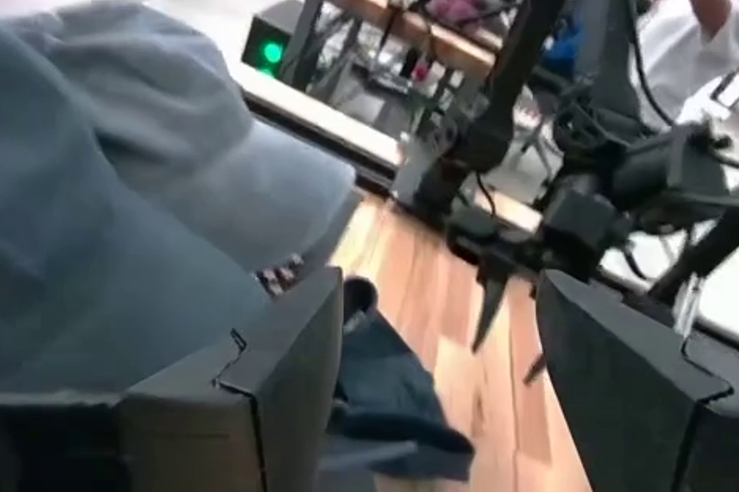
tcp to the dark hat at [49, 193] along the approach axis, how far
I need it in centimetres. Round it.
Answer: roughly 6 cm
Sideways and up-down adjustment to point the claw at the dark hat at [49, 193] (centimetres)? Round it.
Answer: left 13 cm; up 0 cm
